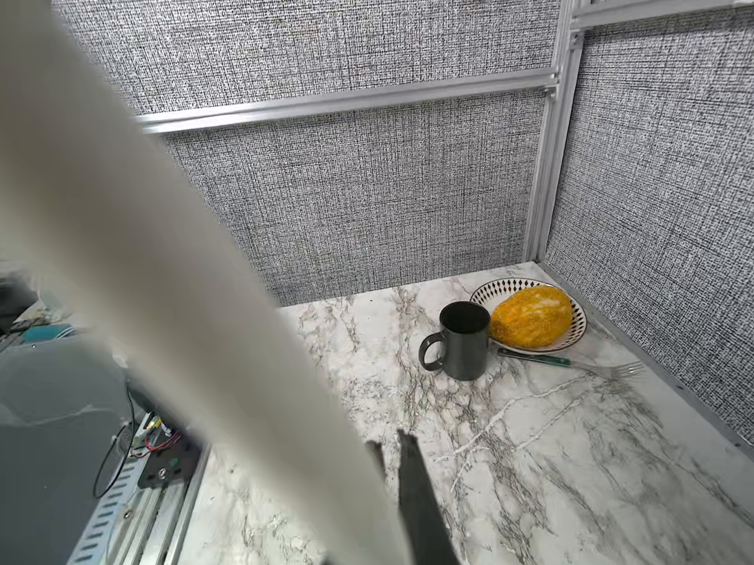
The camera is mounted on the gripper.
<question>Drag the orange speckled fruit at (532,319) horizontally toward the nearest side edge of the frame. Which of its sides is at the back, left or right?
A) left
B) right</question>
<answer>A)</answer>
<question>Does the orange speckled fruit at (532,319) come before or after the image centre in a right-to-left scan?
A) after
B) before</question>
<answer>B)</answer>
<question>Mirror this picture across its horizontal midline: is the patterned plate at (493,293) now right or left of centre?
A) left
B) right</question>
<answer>B)</answer>
